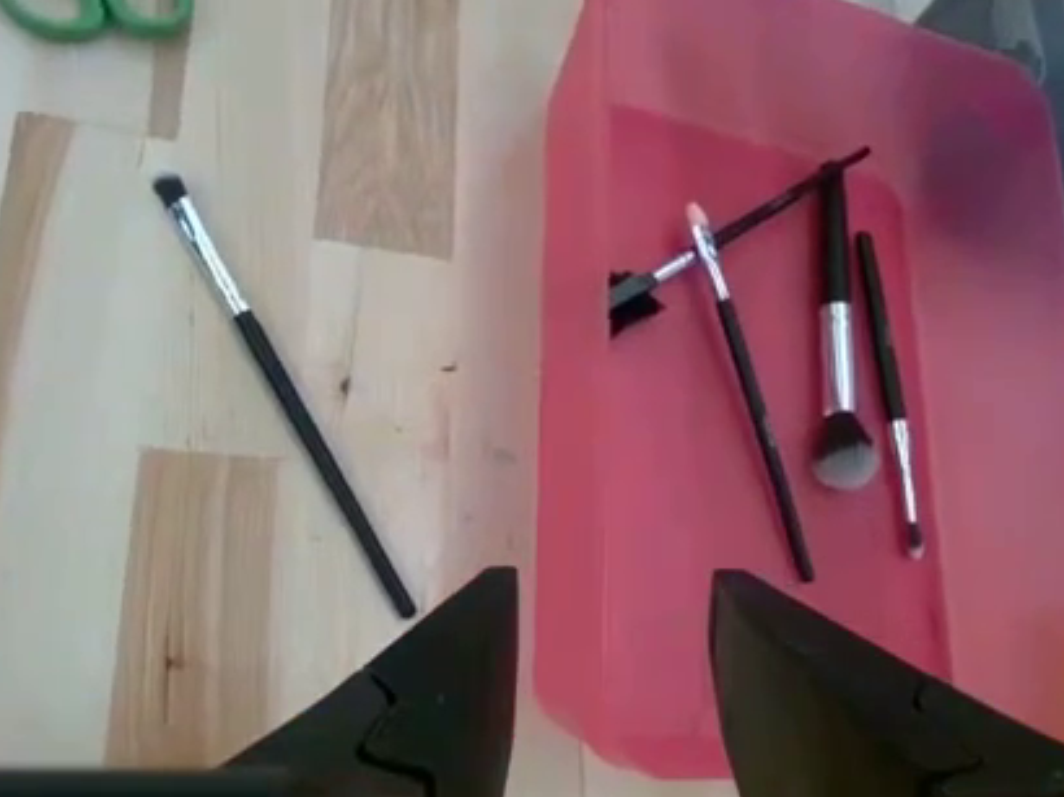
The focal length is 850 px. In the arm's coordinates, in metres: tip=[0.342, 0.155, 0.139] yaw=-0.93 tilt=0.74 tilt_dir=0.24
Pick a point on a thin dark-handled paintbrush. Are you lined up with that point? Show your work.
Thin dark-handled paintbrush: at (169, 190)
Spot straight below the gripper: (398, 669)
Offset right in the picture ≈ -0.079 m
Offset up in the picture ≈ 0.138 m
Picture right, in the arm's axes = (cos(yaw), sin(yaw)) = (cos(-0.93), sin(-0.93)) = (0.598, -0.802)
Picture up, in the arm's axes = (-sin(yaw), cos(yaw)) = (0.802, 0.598)
Move = offset right · picture right + offset up · picture up = -0.079 · (0.598, -0.802) + 0.138 · (0.802, 0.598) = (0.063, 0.146) m
Target = tip + move = (0.342, 0.155) + (0.063, 0.146) = (0.405, 0.301) m
Distance to move = √(0.063² + 0.146²) = 0.159 m
Lined up (within 0.02 m)? 0.159 ≥ 0.02, so no
